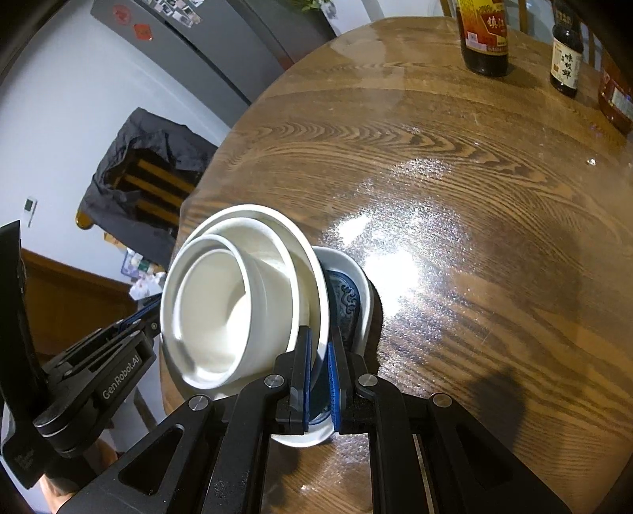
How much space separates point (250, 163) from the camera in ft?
0.934

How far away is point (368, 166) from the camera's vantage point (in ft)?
0.673

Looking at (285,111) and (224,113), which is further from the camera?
(224,113)

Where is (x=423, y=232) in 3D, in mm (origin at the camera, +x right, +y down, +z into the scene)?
(82, -28, 168)

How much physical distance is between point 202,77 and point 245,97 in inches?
12.43

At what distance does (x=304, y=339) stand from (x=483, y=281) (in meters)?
0.129

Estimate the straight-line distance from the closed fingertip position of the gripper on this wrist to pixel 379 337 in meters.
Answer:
0.058

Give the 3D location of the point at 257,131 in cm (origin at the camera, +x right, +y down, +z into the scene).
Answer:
(-8.2, -20.0, 30.4)

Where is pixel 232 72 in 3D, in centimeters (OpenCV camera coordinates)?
(-42.2, -102.4, 90.0)

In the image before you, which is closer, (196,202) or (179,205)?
(196,202)

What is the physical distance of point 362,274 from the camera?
154 millimetres

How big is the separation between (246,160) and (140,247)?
2.089ft

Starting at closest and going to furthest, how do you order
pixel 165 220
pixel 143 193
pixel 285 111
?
1. pixel 285 111
2. pixel 143 193
3. pixel 165 220

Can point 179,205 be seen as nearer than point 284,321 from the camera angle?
No

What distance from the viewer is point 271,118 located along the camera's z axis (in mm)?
298

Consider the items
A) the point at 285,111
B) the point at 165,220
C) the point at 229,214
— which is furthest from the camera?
the point at 165,220

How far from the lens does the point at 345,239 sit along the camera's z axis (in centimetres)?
19.6

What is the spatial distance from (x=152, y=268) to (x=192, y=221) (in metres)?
1.388

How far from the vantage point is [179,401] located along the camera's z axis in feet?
0.776

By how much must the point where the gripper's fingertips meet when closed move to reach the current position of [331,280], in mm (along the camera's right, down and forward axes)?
(10, -30, 29)

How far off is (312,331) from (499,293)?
130mm

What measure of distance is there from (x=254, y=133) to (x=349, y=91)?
0.145m

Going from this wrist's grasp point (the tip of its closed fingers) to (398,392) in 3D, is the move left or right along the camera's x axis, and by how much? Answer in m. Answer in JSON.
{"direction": "right", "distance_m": 0.027}

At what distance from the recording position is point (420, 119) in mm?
194

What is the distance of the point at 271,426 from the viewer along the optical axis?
65mm

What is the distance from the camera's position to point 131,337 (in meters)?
0.097

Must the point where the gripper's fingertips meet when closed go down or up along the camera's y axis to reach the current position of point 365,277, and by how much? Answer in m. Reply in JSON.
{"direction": "up", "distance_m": 0.031}
